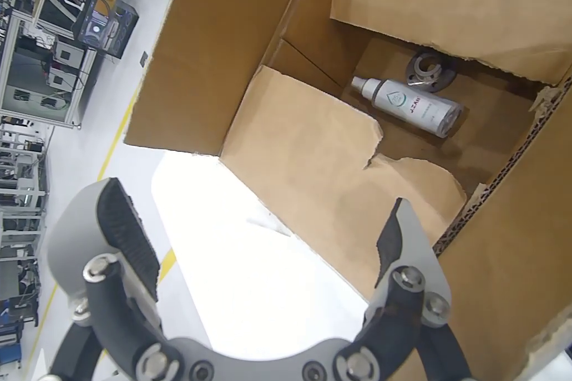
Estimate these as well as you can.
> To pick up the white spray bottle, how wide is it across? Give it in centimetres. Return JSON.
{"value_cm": 4}
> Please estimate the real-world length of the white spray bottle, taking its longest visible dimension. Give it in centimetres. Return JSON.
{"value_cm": 14}
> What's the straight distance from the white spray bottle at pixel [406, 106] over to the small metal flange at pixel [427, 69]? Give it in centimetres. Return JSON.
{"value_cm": 6}
